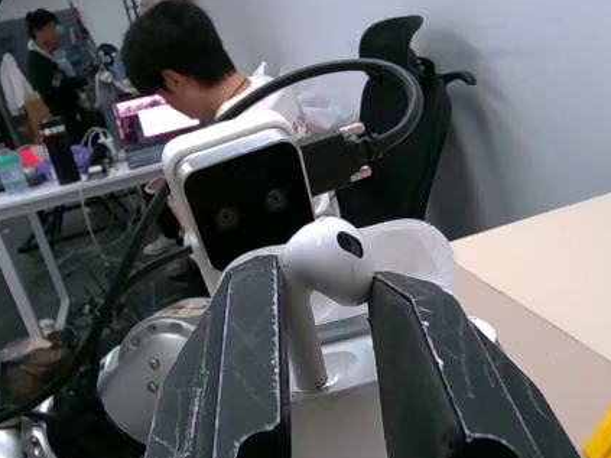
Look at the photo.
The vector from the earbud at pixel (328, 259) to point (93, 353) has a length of 21.8 cm.
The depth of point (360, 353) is 13.3 cm.
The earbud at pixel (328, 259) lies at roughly 9.9 cm from the camera.
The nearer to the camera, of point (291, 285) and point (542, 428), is point (542, 428).
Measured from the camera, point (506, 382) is 6.7 cm away.
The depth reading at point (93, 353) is 27.8 cm.
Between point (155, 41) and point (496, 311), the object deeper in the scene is point (155, 41).
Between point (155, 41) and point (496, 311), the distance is 92.6 cm.
